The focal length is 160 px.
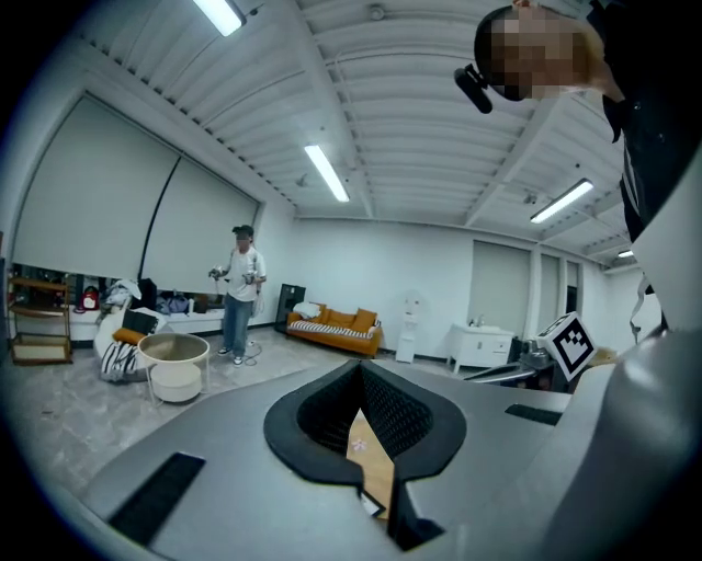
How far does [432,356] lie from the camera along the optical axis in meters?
2.863

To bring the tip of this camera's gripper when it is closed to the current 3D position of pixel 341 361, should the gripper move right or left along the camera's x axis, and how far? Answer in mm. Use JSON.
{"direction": "left", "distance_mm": 221}

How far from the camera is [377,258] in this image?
3.319m

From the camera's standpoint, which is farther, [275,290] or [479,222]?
[275,290]

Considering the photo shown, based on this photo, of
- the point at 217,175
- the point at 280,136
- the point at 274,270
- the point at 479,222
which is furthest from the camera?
the point at 274,270

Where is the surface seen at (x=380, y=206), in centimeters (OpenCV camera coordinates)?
(49.9, -148.7, 316.1)

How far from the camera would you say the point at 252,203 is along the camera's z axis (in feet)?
9.270

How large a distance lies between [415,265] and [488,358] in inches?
85.11

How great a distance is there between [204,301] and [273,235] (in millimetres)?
1883

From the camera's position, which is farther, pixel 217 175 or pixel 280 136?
pixel 217 175

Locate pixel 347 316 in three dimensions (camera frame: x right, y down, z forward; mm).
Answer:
(-157, 702, 3189)

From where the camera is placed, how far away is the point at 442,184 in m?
2.122

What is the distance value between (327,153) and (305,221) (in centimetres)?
209.5

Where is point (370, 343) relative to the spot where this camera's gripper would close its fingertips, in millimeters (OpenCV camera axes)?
(231, 962, 2443)

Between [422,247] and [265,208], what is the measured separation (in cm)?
321.2

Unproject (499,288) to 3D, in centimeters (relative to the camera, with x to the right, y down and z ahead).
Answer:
(291.1, 17.2, 273.5)

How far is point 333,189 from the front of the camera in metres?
2.188

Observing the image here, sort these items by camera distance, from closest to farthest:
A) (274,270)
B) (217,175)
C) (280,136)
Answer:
(280,136)
(217,175)
(274,270)

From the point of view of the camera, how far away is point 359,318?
10.211 ft

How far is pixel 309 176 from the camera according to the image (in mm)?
2522

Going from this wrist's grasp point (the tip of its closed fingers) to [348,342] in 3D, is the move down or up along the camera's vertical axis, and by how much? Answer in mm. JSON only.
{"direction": "down", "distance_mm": 969}

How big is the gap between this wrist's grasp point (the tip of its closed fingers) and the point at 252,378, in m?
2.036

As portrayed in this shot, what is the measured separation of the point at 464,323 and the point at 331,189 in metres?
3.299

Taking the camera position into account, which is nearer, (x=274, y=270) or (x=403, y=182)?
(x=403, y=182)

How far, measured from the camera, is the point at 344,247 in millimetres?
3515

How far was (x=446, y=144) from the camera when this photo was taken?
4.633 feet

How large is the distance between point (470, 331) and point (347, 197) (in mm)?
2920
